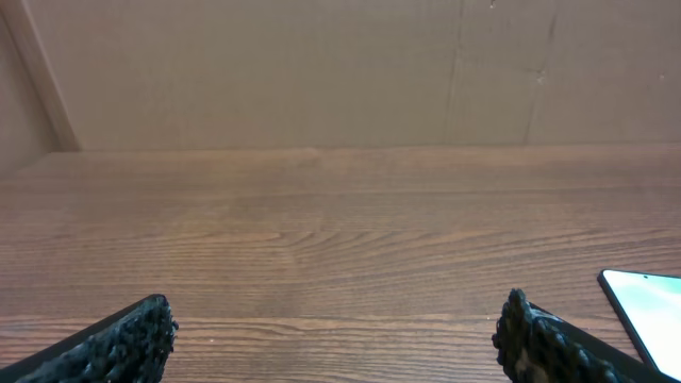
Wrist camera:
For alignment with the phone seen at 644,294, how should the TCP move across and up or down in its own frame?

right 26.5 cm and down 14.0 cm

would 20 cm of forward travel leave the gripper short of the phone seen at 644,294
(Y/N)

N

